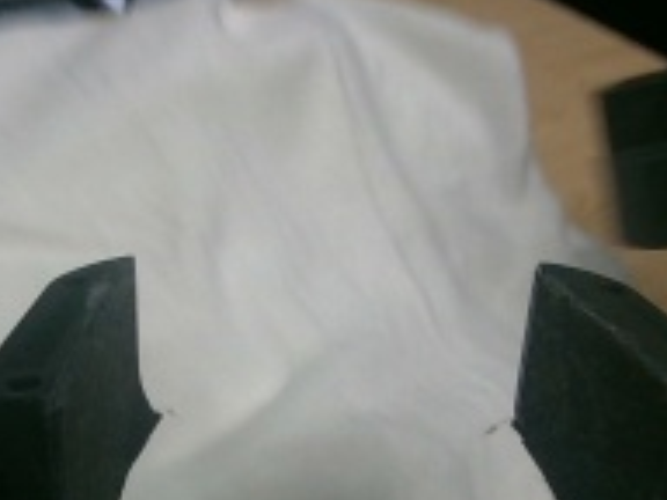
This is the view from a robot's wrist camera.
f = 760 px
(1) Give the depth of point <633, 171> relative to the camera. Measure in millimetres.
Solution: 195mm
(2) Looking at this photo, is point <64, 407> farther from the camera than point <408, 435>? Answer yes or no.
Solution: no
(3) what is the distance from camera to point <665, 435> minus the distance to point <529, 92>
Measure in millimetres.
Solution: -372mm
